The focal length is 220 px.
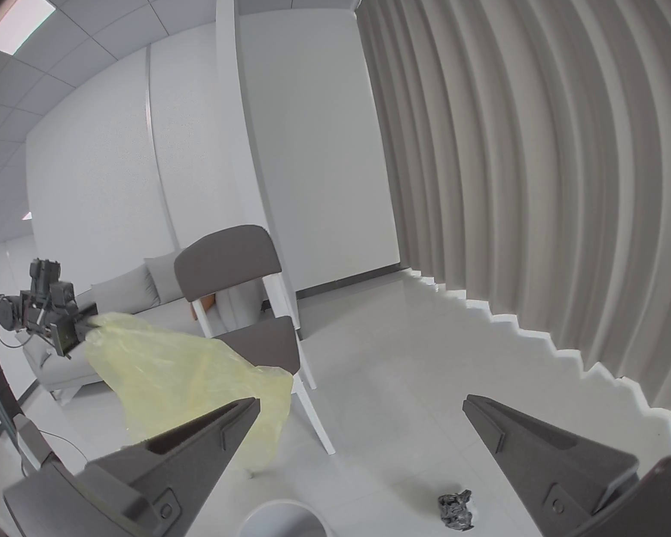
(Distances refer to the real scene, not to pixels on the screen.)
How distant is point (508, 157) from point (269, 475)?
1.742 meters

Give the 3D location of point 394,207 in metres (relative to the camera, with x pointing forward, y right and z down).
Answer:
(2.180, 0.589, -0.623)

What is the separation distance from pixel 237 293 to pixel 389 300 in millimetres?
1150

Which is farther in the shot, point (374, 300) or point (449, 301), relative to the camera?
point (374, 300)

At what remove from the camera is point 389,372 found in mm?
1003

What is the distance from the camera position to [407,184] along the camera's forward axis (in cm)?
187.3

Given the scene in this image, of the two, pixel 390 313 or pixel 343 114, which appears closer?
pixel 390 313

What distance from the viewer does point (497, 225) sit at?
100.4 centimetres

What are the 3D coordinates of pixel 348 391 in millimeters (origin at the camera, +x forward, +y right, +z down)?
(956, 53, 573)

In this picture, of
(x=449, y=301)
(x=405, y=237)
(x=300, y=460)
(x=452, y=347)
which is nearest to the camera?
(x=300, y=460)

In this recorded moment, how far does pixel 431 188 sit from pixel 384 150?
0.795 metres

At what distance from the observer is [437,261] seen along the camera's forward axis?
1689 millimetres

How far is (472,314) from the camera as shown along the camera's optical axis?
1275mm

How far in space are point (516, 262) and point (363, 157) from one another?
5.394 feet

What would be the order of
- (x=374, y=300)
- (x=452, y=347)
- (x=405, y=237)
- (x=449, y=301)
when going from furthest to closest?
1. (x=405, y=237)
2. (x=374, y=300)
3. (x=449, y=301)
4. (x=452, y=347)

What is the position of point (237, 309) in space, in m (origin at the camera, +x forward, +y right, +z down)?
(1.280, -0.589, 0.238)

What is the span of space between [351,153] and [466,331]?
181.4 centimetres

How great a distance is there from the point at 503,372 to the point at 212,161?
2.495 meters

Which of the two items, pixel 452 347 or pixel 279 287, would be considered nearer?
pixel 279 287

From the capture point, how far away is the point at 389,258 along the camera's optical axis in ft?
7.579

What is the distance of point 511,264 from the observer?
3.308 ft

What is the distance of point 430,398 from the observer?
789mm

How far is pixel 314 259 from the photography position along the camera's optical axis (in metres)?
2.184
